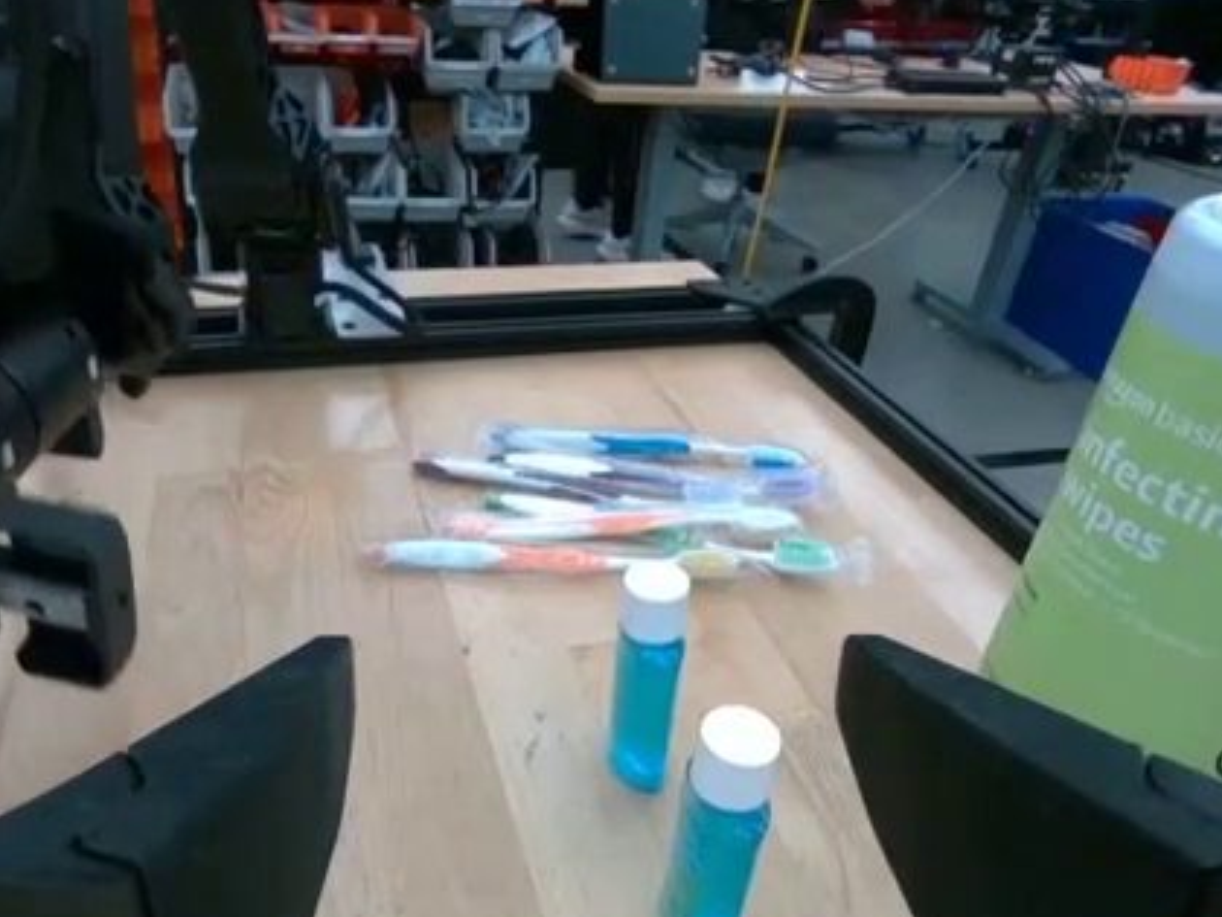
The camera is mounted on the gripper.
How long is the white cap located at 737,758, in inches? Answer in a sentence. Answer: Taking its longest dimension, the white cap located at 737,758 measures about 1.1 in.
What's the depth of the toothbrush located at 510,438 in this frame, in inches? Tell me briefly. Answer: The depth of the toothbrush located at 510,438 is 22.6 in.
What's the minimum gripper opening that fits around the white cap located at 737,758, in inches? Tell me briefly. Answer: The white cap located at 737,758 measures 0.8 in across.
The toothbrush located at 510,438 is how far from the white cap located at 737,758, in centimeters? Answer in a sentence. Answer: A straight line from the white cap located at 737,758 to the toothbrush located at 510,438 would be 33.8 cm long.
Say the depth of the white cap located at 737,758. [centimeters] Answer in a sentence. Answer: From the viewpoint of this photo, the white cap located at 737,758 is 26.0 cm away.
